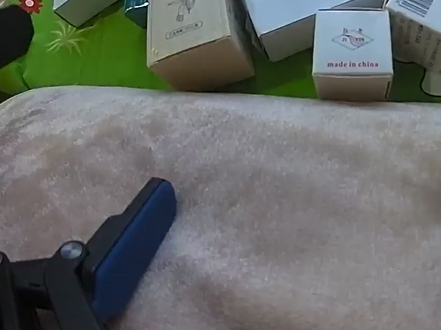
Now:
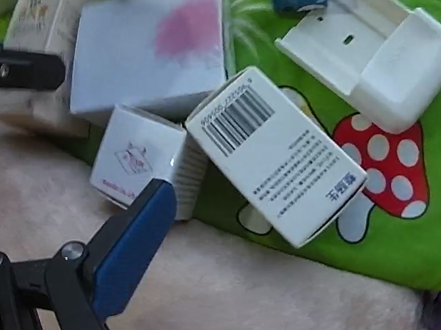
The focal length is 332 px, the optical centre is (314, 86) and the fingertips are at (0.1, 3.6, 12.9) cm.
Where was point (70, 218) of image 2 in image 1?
[301, 109]
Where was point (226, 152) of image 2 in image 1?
[422, 14]
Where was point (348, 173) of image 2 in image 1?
out of view
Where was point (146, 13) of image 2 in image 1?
out of view
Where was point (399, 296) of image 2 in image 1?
out of view
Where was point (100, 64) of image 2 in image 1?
out of view
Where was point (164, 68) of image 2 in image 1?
out of view
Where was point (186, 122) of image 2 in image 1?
[385, 4]
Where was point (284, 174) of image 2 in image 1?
out of view
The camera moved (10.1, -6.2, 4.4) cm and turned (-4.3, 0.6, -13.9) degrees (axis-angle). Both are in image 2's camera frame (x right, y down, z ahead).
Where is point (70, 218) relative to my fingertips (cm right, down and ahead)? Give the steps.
Match in image 1: (301, 109)
Lens distortion: too large to triangulate
Depth ≈ 11.0 cm
Right of the camera ≈ -11.0 cm
Down from the camera ≈ 5.9 cm
Offset = (right, down, depth) - fingertips = (-11.0, 5.9, 11.0) - (0.1, 3.6, 12.9) = (-11.1, 2.3, -1.9) cm
Is that point where the fingertips would close? no
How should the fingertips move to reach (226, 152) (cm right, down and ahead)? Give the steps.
Match in image 1: (422, 14)
Lens distortion: small
Without the rotation = (422, 14) rotated by (4.3, -0.6, 13.9) degrees = (437, 16)
Shift in x = 437 - 226 = 211 px
Pixels from centre = 437 - 314 = 123 px
Depth = (focal length × move right - pixels from centre × move ahead) / shift = (332 × 10.1 - 123 × 4.4) / 211 = (3353.2 - 541.2) / 211 = 2812 / 211 = 13.3 cm
Right of the camera ≈ -3.7 cm
Down from the camera ≈ 2.7 cm
Offset = (right, down, depth) - fingertips = (-3.7, 2.7, 13.3) - (0.1, 3.6, 12.9) = (-3.8, -0.9, 0.4) cm
Is that point where the fingertips would close? maybe
